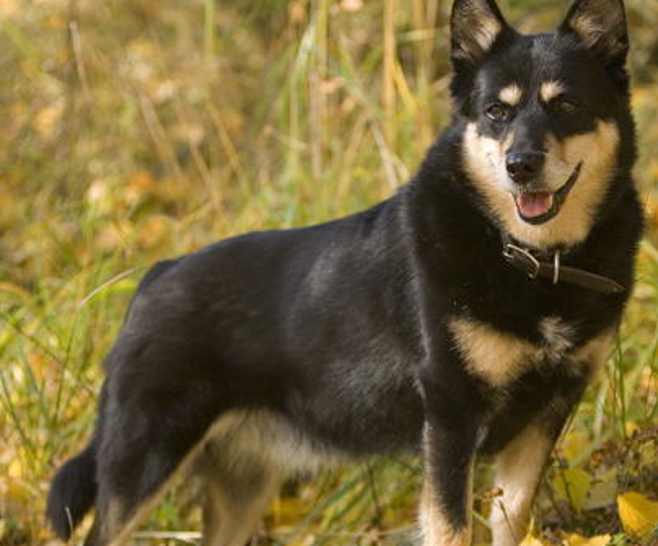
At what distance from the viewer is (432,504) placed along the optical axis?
2.63 m

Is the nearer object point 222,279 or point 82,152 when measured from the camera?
point 222,279

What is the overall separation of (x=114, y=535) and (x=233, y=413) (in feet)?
1.89

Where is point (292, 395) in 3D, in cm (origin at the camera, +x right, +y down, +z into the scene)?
(-13, 43, 318)

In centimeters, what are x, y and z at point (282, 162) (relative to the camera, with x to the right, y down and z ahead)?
(-29, -69, 573)

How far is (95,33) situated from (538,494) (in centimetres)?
505

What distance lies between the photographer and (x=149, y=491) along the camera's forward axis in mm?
3134

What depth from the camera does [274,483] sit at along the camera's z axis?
361 centimetres

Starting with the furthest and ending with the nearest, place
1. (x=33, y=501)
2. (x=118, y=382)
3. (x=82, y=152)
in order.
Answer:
1. (x=82, y=152)
2. (x=33, y=501)
3. (x=118, y=382)

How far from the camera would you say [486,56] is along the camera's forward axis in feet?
9.64

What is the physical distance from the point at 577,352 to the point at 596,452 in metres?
0.54

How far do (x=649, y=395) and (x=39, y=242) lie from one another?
3.59 meters

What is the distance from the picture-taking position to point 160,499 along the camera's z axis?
320 centimetres

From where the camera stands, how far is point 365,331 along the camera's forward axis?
299 cm

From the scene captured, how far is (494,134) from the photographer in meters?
2.75

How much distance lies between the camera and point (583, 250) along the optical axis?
110 inches

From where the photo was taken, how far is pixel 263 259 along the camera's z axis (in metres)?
3.28

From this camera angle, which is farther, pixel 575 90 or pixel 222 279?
pixel 222 279

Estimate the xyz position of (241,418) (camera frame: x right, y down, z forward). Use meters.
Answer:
(-0.31, 0.52, 3.26)

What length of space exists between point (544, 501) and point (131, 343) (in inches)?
63.1

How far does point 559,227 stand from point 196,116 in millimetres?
4730

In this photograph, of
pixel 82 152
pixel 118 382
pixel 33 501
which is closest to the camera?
pixel 118 382

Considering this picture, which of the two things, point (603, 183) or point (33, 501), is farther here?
point (33, 501)
